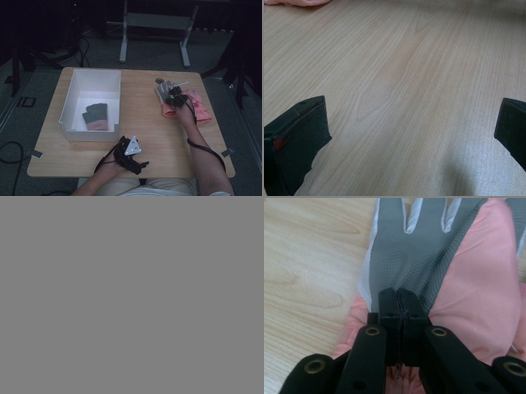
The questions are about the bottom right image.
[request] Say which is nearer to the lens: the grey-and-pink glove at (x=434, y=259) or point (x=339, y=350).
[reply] Point (x=339, y=350), it seems.
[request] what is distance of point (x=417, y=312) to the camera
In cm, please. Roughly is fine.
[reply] 8 centimeters, roughly.
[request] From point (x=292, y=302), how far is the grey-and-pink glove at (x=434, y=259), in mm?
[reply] Estimated: 108 millimeters.
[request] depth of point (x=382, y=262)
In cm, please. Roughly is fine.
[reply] It's roughly 12 centimeters from the lens.
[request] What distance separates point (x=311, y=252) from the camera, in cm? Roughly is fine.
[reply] Point (x=311, y=252) sits about 14 centimeters away.
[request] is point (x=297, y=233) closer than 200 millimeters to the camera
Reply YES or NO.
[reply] YES.
